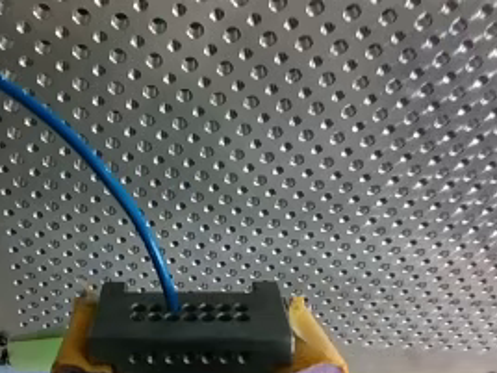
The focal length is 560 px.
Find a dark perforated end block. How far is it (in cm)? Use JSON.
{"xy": [225, 338], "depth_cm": 10.9}
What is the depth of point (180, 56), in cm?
30.9
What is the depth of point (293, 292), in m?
0.471
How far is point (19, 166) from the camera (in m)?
0.363
